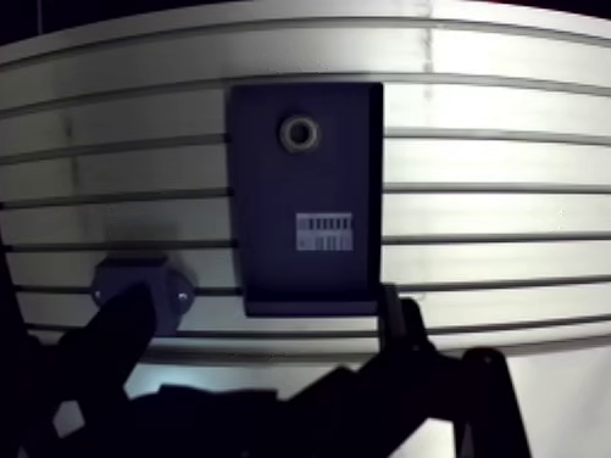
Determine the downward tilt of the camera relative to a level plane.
About 72 deg.

